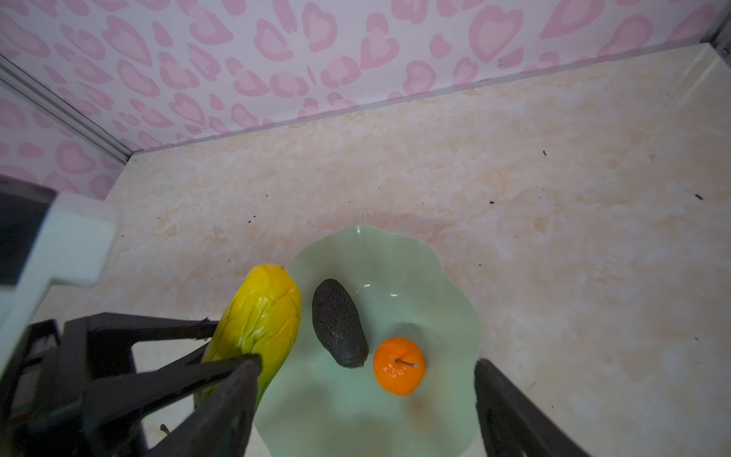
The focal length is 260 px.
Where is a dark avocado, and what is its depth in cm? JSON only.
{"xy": [336, 321], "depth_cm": 26.5}
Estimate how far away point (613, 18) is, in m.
0.359
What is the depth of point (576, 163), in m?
0.319
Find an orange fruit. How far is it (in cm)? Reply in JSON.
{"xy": [399, 367], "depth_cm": 23.7}
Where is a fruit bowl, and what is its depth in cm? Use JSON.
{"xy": [326, 411], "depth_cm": 26.3}
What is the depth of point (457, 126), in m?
0.399
